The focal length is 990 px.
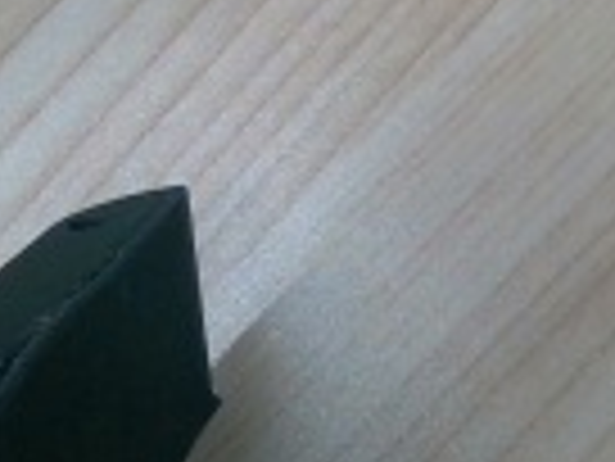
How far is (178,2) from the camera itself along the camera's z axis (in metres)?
0.130

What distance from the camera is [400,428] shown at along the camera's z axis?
101 mm

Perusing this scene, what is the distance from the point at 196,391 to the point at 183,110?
0.039 meters

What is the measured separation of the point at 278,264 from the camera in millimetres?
111

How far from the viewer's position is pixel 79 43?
0.130 meters

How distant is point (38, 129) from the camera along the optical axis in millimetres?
125

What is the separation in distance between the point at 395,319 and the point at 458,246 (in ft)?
0.035

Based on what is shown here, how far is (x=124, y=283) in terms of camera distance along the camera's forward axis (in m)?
0.083

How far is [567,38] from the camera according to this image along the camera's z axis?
4.63 inches

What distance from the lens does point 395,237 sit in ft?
0.361

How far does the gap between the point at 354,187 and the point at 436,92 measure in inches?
0.62

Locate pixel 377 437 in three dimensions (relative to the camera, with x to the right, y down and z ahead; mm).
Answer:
(7, 21, 101)

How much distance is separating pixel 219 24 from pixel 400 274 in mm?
42

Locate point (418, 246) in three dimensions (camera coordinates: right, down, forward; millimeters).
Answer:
(13, 2, 109)

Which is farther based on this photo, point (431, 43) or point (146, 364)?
point (431, 43)

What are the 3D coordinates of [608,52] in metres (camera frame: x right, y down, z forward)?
(0.037, -0.022, 0.116)

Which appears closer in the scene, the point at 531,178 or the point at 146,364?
the point at 146,364

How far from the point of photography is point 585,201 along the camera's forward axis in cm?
10.7
